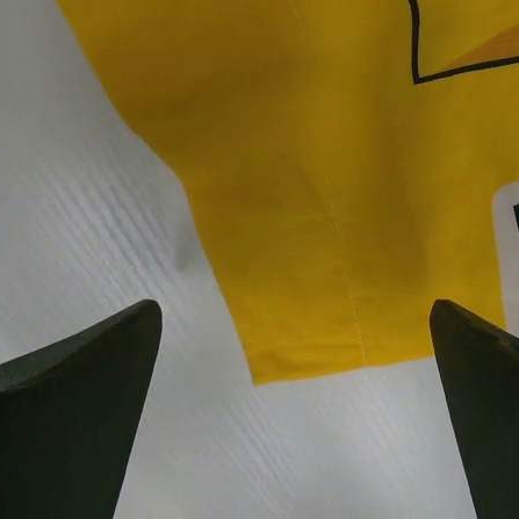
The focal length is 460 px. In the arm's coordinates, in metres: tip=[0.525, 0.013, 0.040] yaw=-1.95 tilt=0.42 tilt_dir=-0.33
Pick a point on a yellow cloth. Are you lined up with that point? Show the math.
Yellow cloth: pixel (343, 165)
Going straight down, the gripper lands at: (295, 284)
Error right in the image ≈ 0.015 m
Error up in the image ≈ 0.044 m
Image right, in the arm's axes = (cos(yaw), sin(yaw)) = (cos(-1.95), sin(-1.95)) = (-0.370, -0.929)
Image up, in the arm's axes = (-sin(yaw), cos(yaw)) = (0.929, -0.370)
Move = error right · image right + error up · image up = 0.015 · (-0.370, -0.929) + 0.044 · (0.929, -0.370) = (0.035, -0.030) m
Goal = tip + move = (0.525, 0.013) + (0.035, -0.030) = (0.560, -0.017) m
Distance to move = √(0.035² + (-0.030)²) = 0.046 m
Lined up (within 0.02 m)? 0.046 ≥ 0.02, so no
